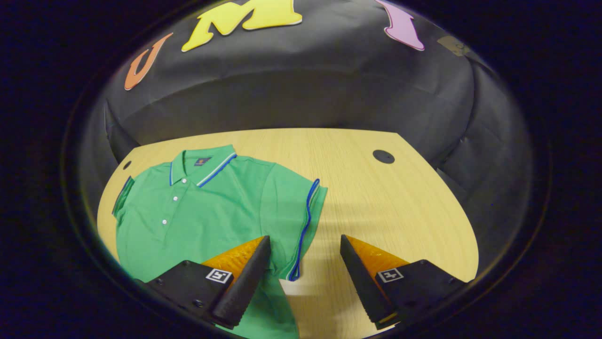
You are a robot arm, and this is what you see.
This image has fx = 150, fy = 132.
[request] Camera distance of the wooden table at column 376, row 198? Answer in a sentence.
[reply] From the viewpoint of this photo, the wooden table at column 376, row 198 is 21.5cm away.
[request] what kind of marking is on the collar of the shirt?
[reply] the collar has white and blue stripes along its edge.
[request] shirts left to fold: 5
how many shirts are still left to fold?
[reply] 5 shirts
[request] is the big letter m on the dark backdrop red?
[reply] no, the m is yellow
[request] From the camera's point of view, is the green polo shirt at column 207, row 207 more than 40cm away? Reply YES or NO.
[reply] NO
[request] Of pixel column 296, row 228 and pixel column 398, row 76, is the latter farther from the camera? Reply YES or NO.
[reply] YES
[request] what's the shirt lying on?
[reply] a light wooden table
